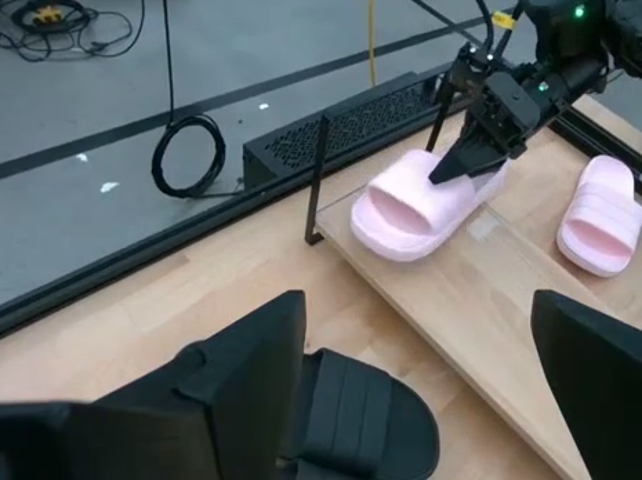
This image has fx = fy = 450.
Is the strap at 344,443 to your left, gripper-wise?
Yes.
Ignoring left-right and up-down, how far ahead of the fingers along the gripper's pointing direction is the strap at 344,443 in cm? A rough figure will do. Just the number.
17
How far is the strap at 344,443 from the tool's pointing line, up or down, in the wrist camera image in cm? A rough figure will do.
21 down
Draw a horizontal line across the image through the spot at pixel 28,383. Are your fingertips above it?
Yes.
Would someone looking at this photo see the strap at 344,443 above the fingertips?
No.
